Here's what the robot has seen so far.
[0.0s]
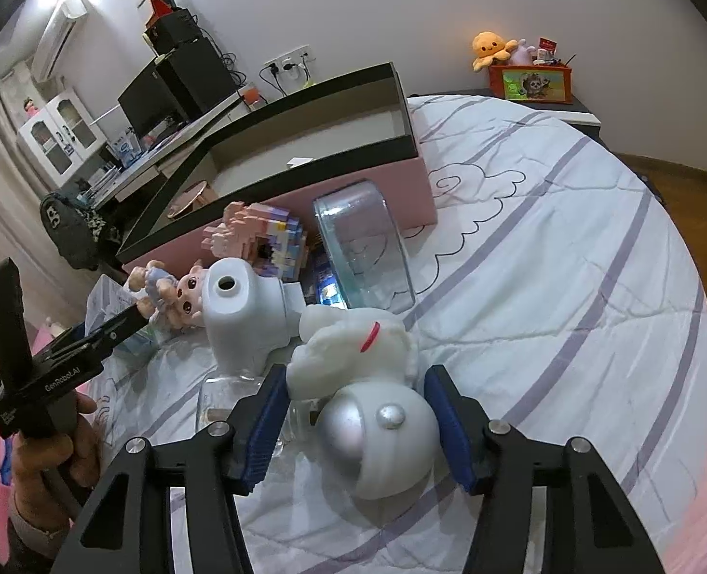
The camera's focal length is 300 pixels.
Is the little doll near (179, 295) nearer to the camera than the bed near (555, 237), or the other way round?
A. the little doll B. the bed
B

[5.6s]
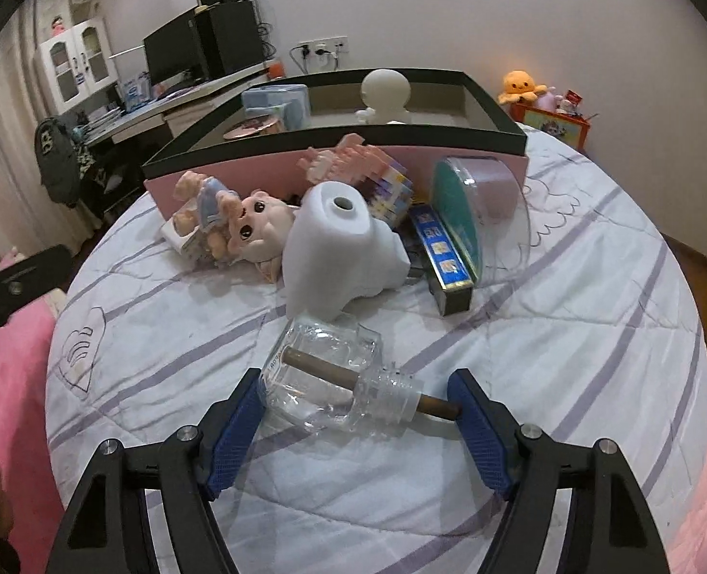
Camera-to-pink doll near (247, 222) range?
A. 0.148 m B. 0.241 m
A

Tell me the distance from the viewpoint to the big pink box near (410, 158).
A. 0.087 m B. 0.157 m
B

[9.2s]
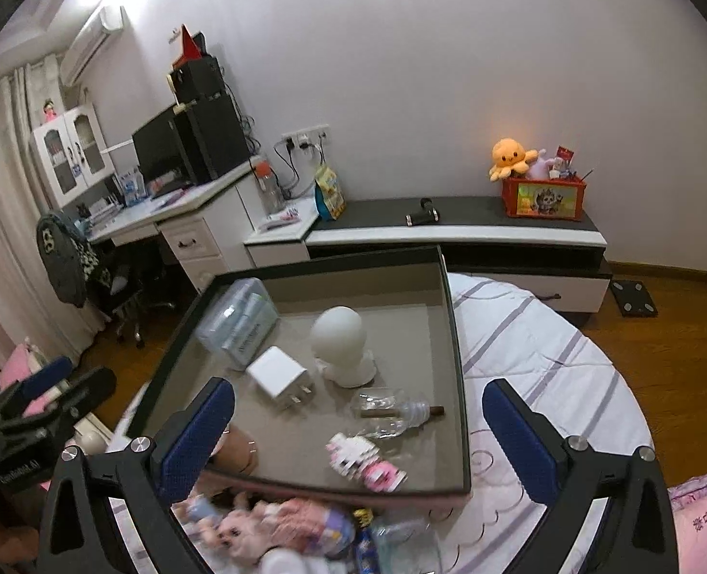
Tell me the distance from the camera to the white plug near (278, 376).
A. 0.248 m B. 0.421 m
A

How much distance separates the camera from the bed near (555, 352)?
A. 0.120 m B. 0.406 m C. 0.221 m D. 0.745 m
C

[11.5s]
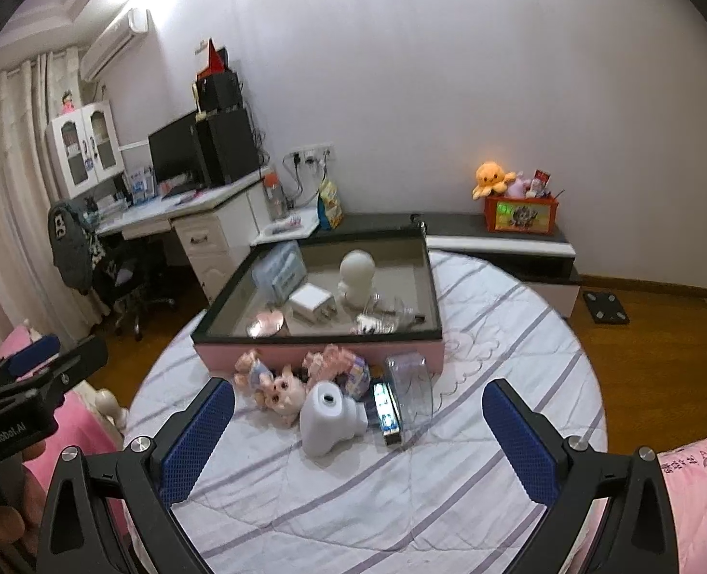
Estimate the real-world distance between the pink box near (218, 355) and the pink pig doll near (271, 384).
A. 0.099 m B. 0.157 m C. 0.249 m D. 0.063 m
A

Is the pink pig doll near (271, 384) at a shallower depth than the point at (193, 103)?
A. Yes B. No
A

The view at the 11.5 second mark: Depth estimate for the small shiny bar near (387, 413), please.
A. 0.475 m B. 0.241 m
B

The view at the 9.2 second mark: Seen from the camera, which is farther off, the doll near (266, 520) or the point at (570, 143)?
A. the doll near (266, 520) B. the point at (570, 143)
B

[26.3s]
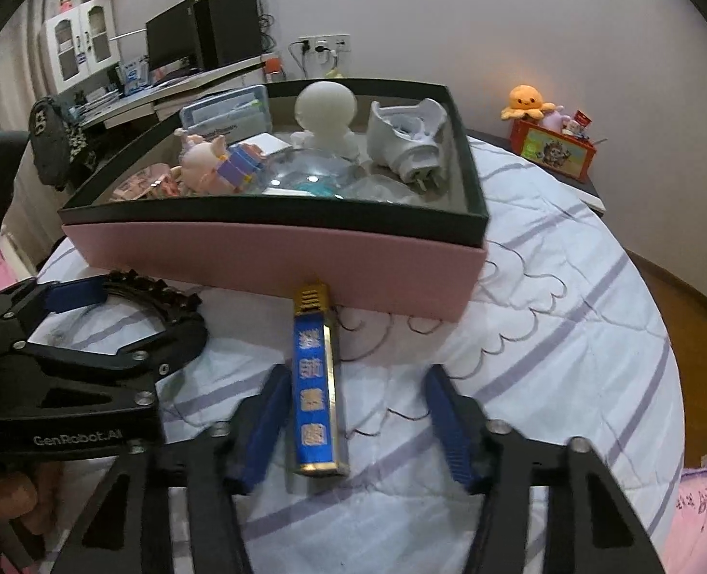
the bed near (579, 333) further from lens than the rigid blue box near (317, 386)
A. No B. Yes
B

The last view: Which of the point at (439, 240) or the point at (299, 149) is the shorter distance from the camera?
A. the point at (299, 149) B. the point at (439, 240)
B

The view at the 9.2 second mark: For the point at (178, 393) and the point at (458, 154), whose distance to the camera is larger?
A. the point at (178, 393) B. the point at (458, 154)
B

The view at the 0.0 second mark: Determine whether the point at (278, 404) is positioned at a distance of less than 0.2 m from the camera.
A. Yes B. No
A

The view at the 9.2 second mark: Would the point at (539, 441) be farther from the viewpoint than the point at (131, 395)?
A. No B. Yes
A

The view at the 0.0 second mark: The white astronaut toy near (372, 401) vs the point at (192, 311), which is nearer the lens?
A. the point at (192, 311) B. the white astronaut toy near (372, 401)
B

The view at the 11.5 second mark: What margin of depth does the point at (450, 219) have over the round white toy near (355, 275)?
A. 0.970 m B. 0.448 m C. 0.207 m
A

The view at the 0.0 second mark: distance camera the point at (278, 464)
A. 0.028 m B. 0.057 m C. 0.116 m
C

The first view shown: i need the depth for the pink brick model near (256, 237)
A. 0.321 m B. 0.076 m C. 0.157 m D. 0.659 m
C

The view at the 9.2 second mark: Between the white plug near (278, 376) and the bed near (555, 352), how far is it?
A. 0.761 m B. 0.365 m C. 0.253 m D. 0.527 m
C

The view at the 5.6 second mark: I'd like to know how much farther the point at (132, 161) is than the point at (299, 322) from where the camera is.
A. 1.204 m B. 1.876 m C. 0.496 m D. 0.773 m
A

